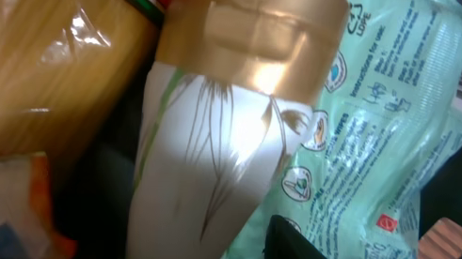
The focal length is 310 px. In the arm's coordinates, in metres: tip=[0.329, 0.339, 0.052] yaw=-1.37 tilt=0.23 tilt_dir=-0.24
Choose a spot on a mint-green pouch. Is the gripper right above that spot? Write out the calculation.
Mint-green pouch: pixel (400, 111)
Where the gripper would land: (184, 232)
Offset right in the image: about 0.067 m
Offset up in the image: about 0.038 m
Image right, in the arm's axes = (cos(yaw), sin(yaw)) = (cos(-1.37), sin(-1.37)) = (0.199, -0.980)
Image up, in the arm's axes = (-sin(yaw), cos(yaw)) = (0.980, 0.199)
Move = offset right * image right + offset up * image up = 0.067 * (0.199, -0.980) + 0.038 * (0.980, 0.199) = (0.051, -0.058) m
Goal = tip + move = (0.329, 0.339) + (0.051, -0.058) = (0.380, 0.281) m
Distance to move = sqrt(0.051^2 + (-0.058)^2) = 0.077 m
Lined up (within 0.02 m)? 0.077 >= 0.02, so no
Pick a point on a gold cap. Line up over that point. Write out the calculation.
Gold cap: pixel (256, 19)
Where the gripper would land: (184, 232)
Offset right in the image: about 0.013 m
Offset up in the image: about 0.063 m
Image right, in the arm's axes = (cos(yaw), sin(yaw)) = (cos(-1.37), sin(-1.37)) = (0.199, -0.980)
Image up, in the arm's axes = (-sin(yaw), cos(yaw)) = (0.980, 0.199)
Move = offset right * image right + offset up * image up = 0.013 * (0.199, -0.980) + 0.063 * (0.980, 0.199) = (0.064, 0.000) m
Goal = tip + move = (0.329, 0.339) + (0.064, 0.000) = (0.393, 0.339) m
Distance to move = sqrt(0.064^2 + 0.000^2) = 0.064 m
Already lined up (within 0.02 m)? 0.064 >= 0.02, so no
